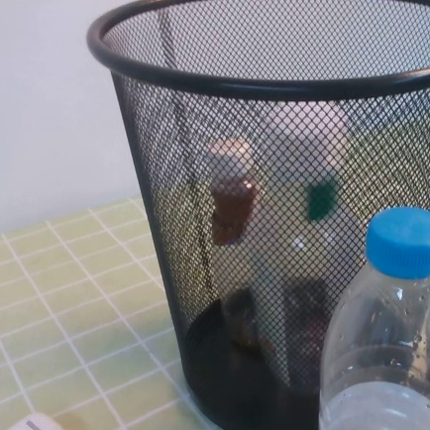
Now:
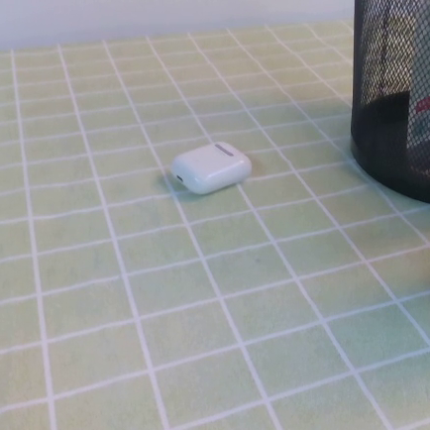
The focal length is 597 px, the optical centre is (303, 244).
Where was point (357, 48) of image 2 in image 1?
[168, 294]
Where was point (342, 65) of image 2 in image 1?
hidden
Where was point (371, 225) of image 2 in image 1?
out of view
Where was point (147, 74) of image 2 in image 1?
out of view
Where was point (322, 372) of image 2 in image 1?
out of view
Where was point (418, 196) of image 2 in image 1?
out of view
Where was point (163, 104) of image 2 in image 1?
out of view
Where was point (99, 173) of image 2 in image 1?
out of view
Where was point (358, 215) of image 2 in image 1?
out of view
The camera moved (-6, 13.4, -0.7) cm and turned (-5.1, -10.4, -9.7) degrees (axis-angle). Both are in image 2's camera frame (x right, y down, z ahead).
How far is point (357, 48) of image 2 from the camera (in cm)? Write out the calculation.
Match in image 1: (168, 294)
Lens distortion: small
Without the rotation = (168, 294) rotated by (5.1, 10.4, 9.7) degrees = (276, 226)
Shift in y = 226 - 48 = 178 px
Pixels from centre = 226 - 244 = -18 px
Depth = (focal length · move down - pixels from centre · move ahead) / shift = (597 · 13.4 - (-18) · (-0.7)) / 178 = (7999.8 - 12.6) / 178 = 7987.2 / 178 = 44.9 cm
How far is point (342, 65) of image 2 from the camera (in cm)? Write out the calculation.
Match in image 1: hidden, so can't triangulate
Estimated depth ≈ 65.5 cm
